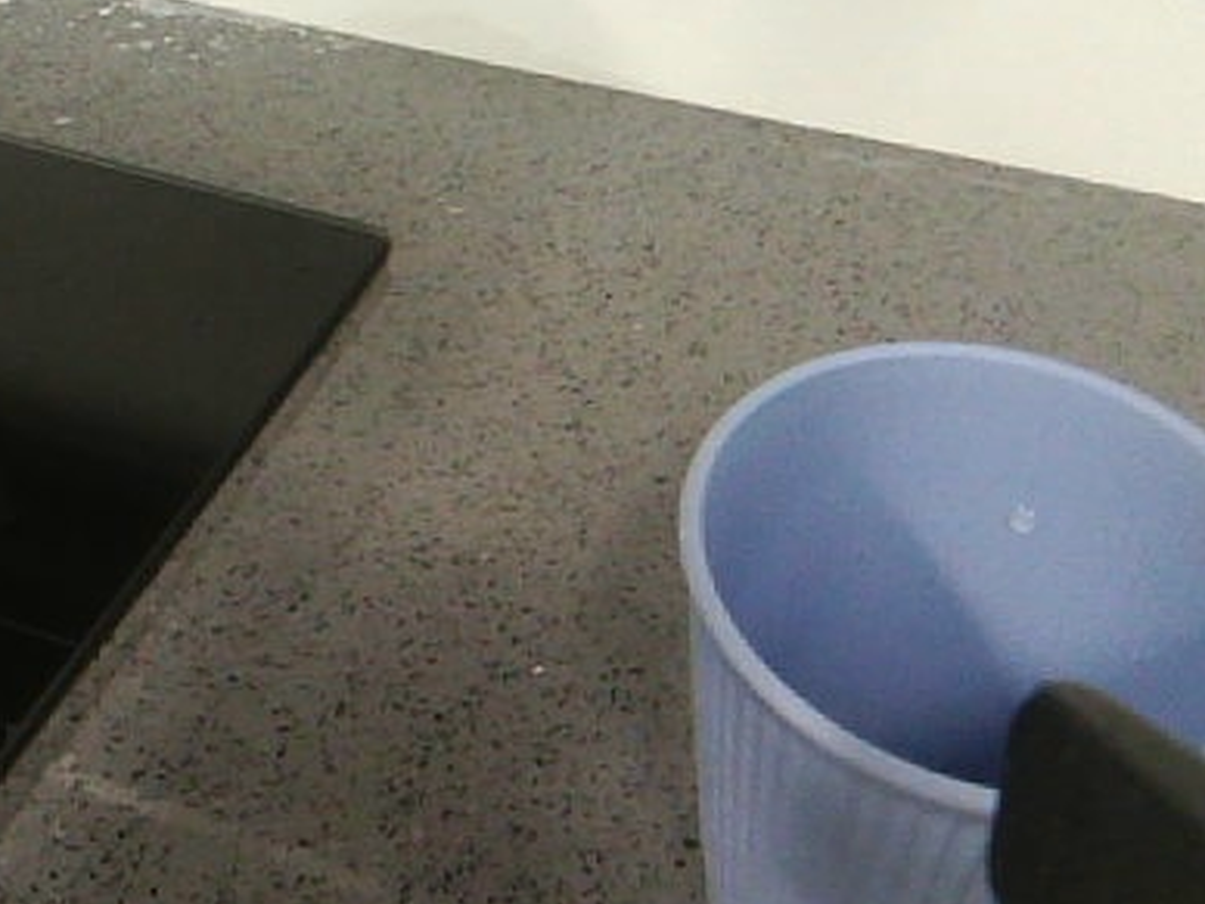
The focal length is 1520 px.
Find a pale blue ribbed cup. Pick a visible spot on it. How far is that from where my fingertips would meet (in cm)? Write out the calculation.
Where the fingertips would meet: pixel (483, 797), depth ~ 11.7 cm
Pale blue ribbed cup: pixel (958, 601), depth ~ 24.2 cm
Forward = object depth - fingertip depth = 24.2 - 11.7 = 12.5 cm
Right of the fingertips ~ 7.6 cm
Down from the fingertips ~ 0.3 cm
Distance = sqrt(forward**2 + right**2 + down**2) = sqrt(12.5**2 + 7.6**2 + 0.3**2) = 14.6 cm
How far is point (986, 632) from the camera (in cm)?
24.3
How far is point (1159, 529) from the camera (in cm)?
21.9
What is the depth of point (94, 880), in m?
0.28
